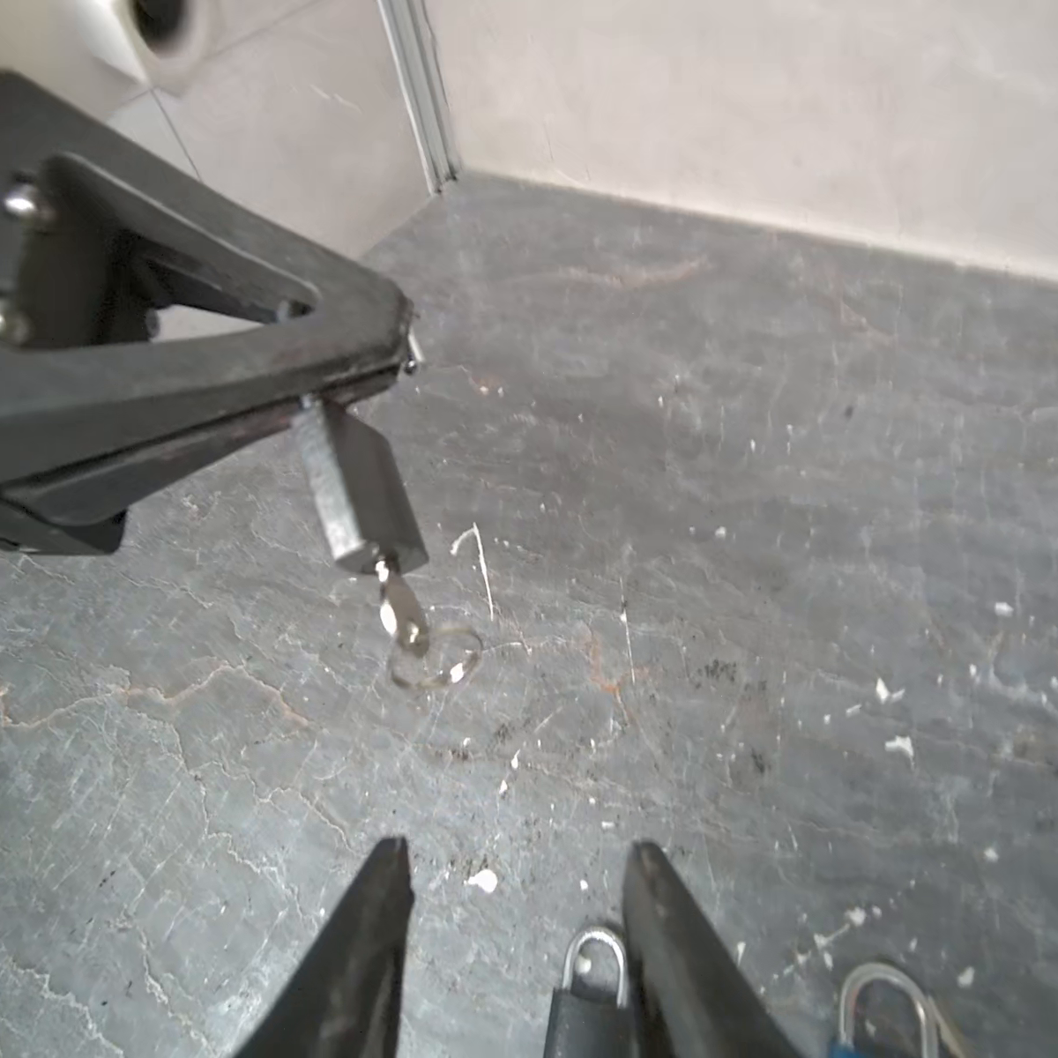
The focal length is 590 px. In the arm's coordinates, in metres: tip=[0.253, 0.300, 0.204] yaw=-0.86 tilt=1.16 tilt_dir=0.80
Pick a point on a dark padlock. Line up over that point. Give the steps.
Dark padlock: pixel (587, 1023)
Spot straight below the gripper: (601, 973)
Error right in the image ~ -0.006 m
Error up in the image ~ -0.015 m
Image right, in the arm's axes = (cos(yaw), sin(yaw)) = (cos(-0.86), sin(-0.86)) = (0.652, -0.758)
Image up, in the arm's axes = (-sin(yaw), cos(yaw)) = (0.758, 0.652)
Move = error right * image right + error up * image up = -0.006 * (0.652, -0.758) + (-0.015) * (0.758, 0.652) = (-0.015, -0.005) m
Goal = tip + move = (0.253, 0.300) + (-0.015, -0.005) = (0.238, 0.295) m
Length of the move = sqrt((-0.015)**2 + (-0.005)**2) = 0.016 m
Already lined up (within 0.02 m)? 0.016 < 0.02, so yes
